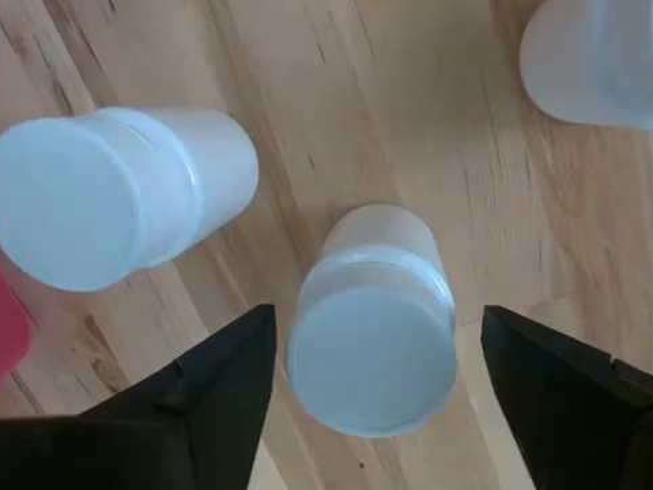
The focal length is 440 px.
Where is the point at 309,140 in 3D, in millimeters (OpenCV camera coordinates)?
(-5, -35, 148)

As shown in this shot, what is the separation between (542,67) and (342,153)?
64 mm

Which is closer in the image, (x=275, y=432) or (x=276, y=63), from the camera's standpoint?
(x=276, y=63)

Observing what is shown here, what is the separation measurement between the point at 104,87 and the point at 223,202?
2.73 inches

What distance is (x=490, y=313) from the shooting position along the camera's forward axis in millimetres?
100

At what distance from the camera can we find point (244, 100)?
147 mm

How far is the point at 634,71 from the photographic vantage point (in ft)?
0.245

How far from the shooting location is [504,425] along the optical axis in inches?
6.62

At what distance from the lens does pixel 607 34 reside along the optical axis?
78 millimetres

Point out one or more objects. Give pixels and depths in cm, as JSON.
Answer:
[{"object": "white-capped bottle", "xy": [374, 320], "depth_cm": 8.5}]

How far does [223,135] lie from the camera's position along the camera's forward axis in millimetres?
132

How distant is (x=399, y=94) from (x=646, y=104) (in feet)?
0.241

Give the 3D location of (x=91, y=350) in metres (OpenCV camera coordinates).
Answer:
(-0.097, 0.044, 0.187)

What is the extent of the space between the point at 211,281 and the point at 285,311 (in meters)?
0.030

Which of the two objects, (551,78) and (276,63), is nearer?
(551,78)

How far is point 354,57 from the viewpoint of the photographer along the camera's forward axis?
5.44 inches

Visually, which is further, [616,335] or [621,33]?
[616,335]

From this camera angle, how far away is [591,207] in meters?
0.140
